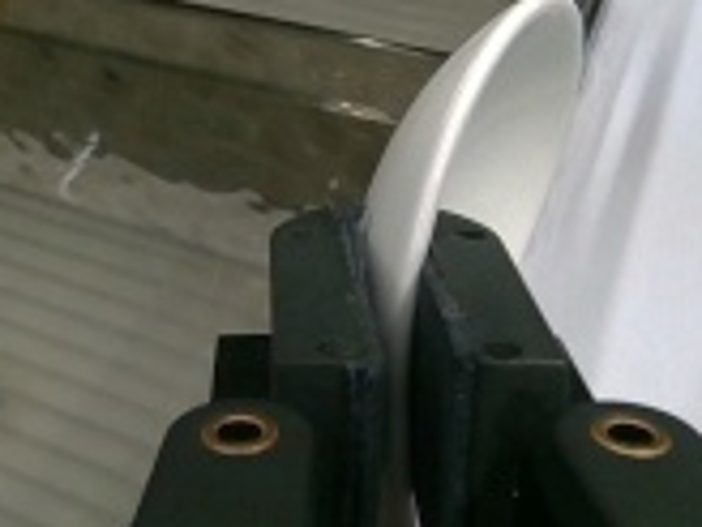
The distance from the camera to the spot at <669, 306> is 10.9 inches.
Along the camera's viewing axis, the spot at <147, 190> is 11.4 inches out.
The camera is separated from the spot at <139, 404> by 10.3 inches.
